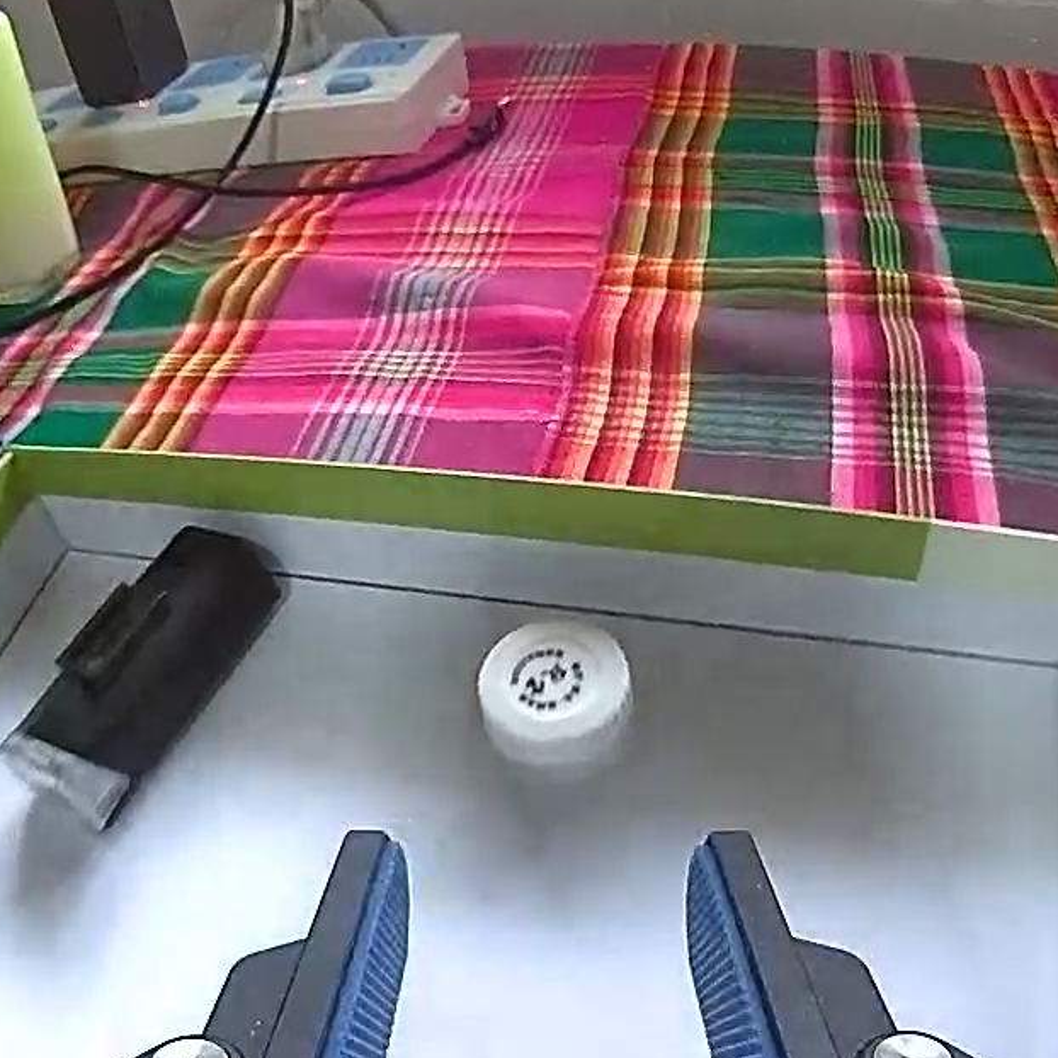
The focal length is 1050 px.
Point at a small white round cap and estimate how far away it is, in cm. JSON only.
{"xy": [555, 688], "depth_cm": 18.0}
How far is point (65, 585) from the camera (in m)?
0.238
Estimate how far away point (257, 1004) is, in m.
0.088
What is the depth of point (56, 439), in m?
0.280
